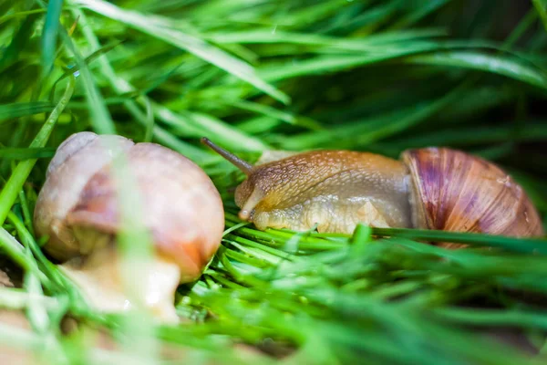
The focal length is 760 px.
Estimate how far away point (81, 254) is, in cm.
17.2
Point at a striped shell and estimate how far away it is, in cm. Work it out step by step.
Position in the image: (98, 203)
Edge pixels: (44, 185), (222, 218)
Span in pixels = sqrt((222 - 44)**2 + (218 - 185)**2) = 181 px
Physical span ~ 4.0 cm
Distance from the camera = focal length * physical span / span in pixels = 760 * 4.0 / 181 = 16.8 cm
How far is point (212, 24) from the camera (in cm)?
21.8
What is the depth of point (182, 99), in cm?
21.8
